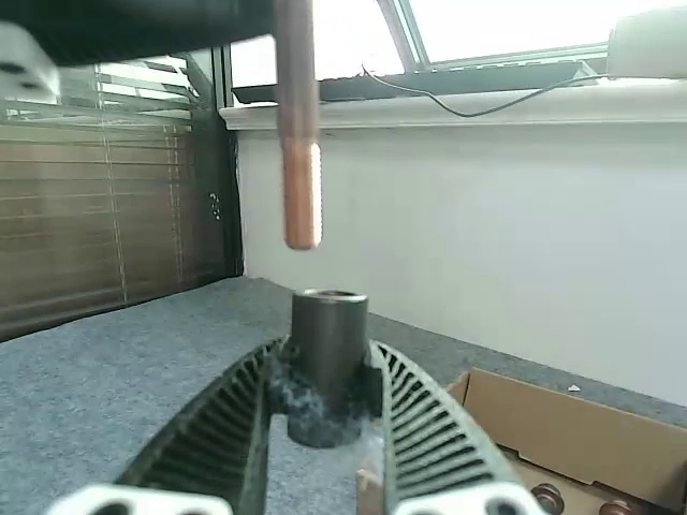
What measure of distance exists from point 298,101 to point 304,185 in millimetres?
19

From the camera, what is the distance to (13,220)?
1.942 feet

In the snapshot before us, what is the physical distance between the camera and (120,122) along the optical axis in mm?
677

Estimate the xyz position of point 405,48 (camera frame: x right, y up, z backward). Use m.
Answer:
(0.077, 0.325, -0.754)

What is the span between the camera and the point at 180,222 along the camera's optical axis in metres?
0.765

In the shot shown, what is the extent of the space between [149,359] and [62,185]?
0.914 ft

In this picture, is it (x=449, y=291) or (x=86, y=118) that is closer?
(x=449, y=291)

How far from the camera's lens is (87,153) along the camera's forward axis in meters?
0.649

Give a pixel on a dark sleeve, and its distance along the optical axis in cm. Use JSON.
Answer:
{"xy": [326, 327], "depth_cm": 10.5}

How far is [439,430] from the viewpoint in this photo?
90 mm

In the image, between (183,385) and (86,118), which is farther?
(86,118)

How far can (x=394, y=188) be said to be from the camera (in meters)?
0.593

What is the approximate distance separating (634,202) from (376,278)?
31.4 centimetres

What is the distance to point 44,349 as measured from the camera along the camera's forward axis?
55.9 cm

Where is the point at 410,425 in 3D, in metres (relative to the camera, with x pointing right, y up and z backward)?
(0.010, -0.032, -0.092)

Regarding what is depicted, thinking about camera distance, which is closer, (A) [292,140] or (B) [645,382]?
(A) [292,140]

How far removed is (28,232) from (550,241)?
61.3cm

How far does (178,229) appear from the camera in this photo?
0.763 meters
